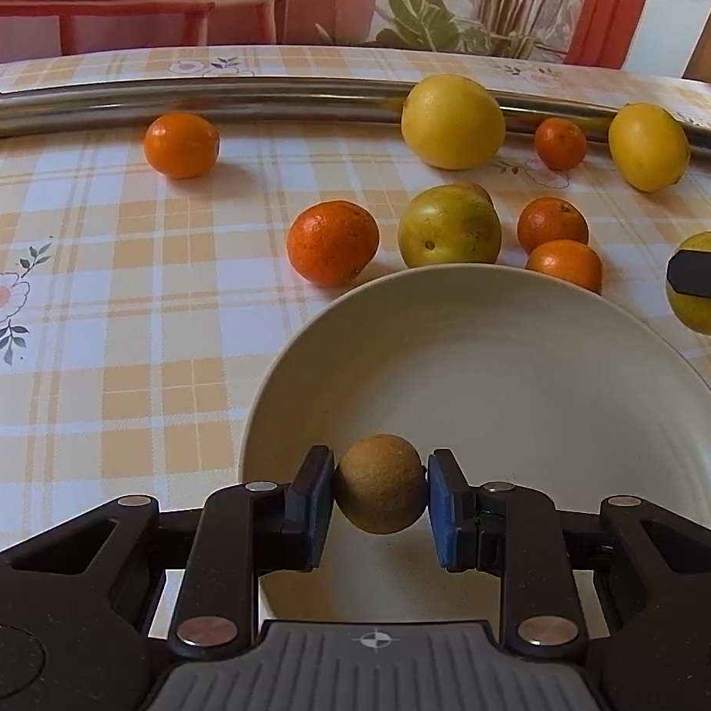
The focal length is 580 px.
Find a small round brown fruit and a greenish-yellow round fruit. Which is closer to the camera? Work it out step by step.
Small round brown fruit: pixel (380, 483), depth ~ 13.5 cm
Greenish-yellow round fruit: pixel (449, 226), depth ~ 23.9 cm
Compare the depths: 13.5 < 23.9
Answer: small round brown fruit
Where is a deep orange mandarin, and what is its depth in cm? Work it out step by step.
Position in the image: (331, 240)
Edge pixels: (302, 276), (360, 207)
Size in pixels = sqrt((360 - 302)**2 + (276 - 207)**2) = 90 px
True size ~ 3.8 cm
Distance = focal length * true size / size in pixels = 580 * 3.8 / 90 = 24.5 cm
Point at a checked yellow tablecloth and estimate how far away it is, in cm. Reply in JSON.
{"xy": [1, 387], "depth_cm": 19.5}
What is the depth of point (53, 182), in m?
0.276
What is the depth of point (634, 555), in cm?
7.5
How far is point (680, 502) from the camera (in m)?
0.205
